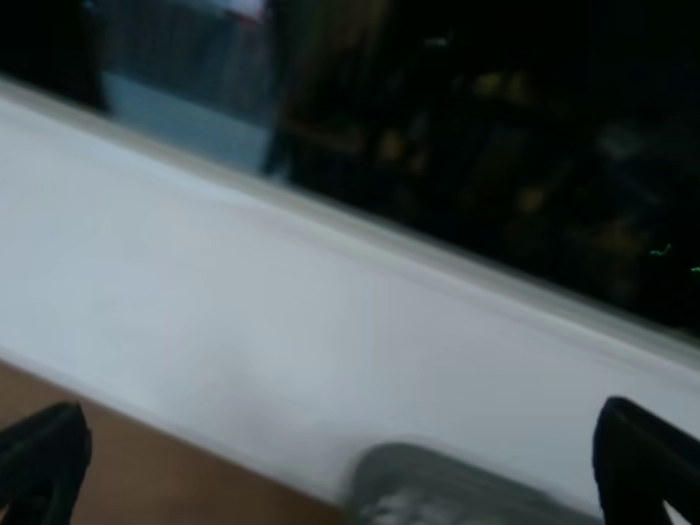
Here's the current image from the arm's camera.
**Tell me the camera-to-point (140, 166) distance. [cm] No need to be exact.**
49 cm

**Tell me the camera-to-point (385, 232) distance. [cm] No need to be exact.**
50 cm

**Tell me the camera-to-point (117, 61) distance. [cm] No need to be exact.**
49 cm

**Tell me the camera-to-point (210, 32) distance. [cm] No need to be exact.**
47 cm

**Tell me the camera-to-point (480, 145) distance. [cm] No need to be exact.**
49 cm

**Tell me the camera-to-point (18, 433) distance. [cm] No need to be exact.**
7 cm

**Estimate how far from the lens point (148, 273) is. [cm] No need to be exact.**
55 cm

